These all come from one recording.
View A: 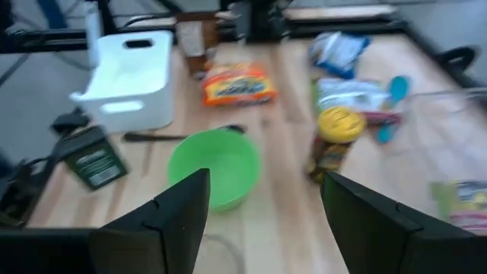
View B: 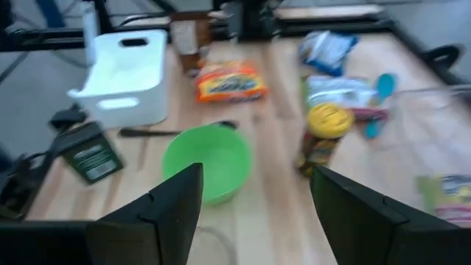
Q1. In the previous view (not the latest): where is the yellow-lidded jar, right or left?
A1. right

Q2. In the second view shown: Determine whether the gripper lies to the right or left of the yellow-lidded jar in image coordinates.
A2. left

